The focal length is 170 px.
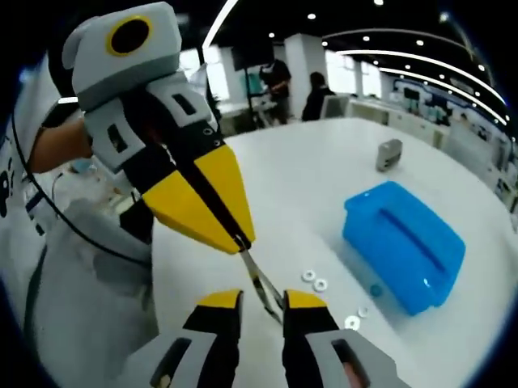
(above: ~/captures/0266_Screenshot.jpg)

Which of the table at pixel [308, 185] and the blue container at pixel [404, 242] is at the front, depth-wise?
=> The blue container.
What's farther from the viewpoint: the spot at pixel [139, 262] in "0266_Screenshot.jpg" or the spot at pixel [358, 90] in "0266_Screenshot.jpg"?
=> The spot at pixel [358, 90] in "0266_Screenshot.jpg".
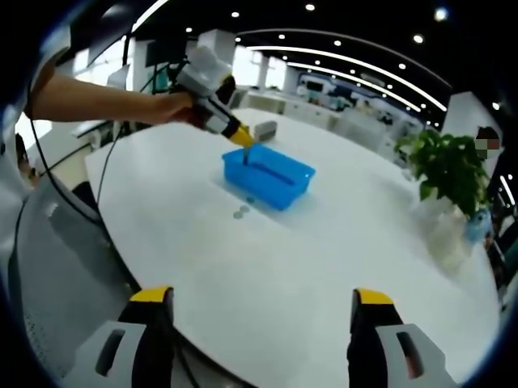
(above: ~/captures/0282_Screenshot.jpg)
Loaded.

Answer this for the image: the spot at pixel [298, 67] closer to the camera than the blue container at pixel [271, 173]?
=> No.
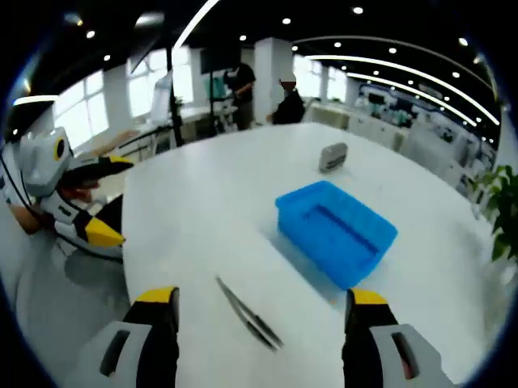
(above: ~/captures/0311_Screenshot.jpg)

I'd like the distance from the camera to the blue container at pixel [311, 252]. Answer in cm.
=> 22.9 cm.
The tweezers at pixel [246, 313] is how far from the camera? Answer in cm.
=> 17.4 cm.
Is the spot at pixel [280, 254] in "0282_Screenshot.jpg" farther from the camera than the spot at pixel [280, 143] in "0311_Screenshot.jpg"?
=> No.
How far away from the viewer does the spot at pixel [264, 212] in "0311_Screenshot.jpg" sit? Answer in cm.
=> 32.4 cm.
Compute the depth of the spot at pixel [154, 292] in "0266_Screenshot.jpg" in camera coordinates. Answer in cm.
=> 17.1 cm.
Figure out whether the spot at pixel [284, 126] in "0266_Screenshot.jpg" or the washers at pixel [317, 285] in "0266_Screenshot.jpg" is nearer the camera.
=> The washers at pixel [317, 285] in "0266_Screenshot.jpg".
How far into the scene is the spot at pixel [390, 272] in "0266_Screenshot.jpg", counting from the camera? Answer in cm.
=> 13.6 cm.
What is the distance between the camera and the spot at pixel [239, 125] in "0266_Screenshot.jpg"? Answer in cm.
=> 214.8 cm.
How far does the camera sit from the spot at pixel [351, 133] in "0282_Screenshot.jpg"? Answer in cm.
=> 128.9 cm.
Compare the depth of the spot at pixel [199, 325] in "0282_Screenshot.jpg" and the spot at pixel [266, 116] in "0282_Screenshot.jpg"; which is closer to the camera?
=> The spot at pixel [199, 325] in "0282_Screenshot.jpg".
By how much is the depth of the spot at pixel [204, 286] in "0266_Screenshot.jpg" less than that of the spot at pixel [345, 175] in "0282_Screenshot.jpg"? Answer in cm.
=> 30.1 cm.
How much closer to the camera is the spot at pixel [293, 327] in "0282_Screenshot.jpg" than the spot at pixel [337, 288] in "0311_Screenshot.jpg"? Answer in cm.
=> 3.5 cm.
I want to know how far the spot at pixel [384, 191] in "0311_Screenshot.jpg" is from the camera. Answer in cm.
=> 38.2 cm.
